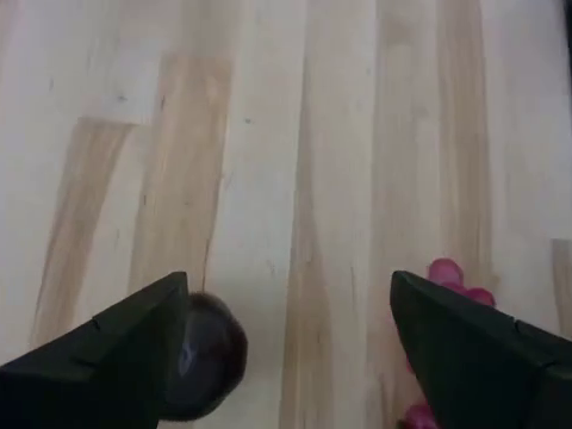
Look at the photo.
Compute the depth of point (317,67) in camera coordinates.
A. 0.114 meters
B. 0.244 meters
C. 0.054 meters
B
What depth would a depth sensor at the camera report for point (367,75)?
A. 0.250 meters
B. 0.384 meters
C. 0.162 meters
D. 0.591 meters
A
What depth would a depth sensor at the camera report for point (106,182)?
A. 0.453 meters
B. 0.206 meters
B
Give the depth of point (191,266) relative to the camera.
A. 0.145 meters
B. 0.207 meters
B
